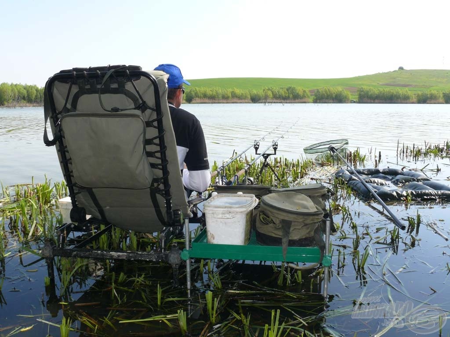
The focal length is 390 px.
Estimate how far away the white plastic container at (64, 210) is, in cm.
473.4
